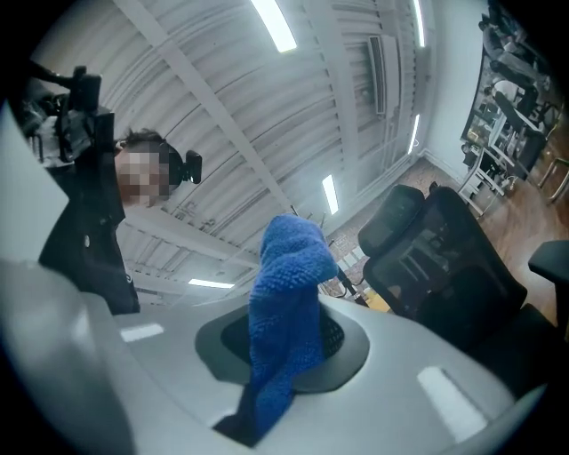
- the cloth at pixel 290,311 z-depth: 2.8 in
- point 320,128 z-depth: 71.7 in
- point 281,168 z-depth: 81.7 in
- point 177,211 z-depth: 66.4 in
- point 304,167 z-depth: 89.3 in
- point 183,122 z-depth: 40.1 in
